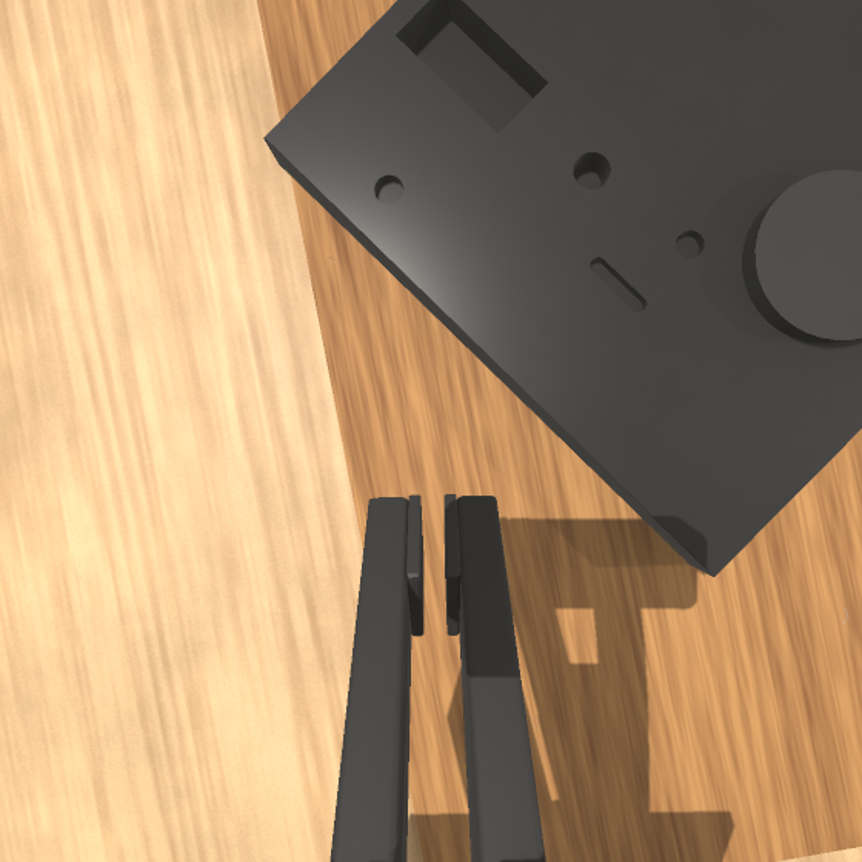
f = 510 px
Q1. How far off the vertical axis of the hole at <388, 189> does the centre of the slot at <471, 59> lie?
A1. 0.049m

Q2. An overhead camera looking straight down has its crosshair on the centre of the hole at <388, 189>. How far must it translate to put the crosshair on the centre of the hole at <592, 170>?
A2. 0.064m

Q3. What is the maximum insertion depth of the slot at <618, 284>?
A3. 0.003m

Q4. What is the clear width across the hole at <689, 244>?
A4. 0.009m

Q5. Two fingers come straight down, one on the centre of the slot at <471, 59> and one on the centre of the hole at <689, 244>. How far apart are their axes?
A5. 0.090m

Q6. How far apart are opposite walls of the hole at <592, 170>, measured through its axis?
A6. 0.012m

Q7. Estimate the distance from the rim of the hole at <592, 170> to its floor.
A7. 0.010m

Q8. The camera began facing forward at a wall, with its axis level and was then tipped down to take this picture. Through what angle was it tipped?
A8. 89 degrees

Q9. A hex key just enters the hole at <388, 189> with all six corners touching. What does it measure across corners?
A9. 0.009m

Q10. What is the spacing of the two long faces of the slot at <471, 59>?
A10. 0.023m

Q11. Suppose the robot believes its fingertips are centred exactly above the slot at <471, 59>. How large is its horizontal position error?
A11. 0.139m

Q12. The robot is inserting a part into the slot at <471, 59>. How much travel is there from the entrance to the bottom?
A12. 0.012m

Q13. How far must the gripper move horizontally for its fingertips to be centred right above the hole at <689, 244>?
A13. 0.112m

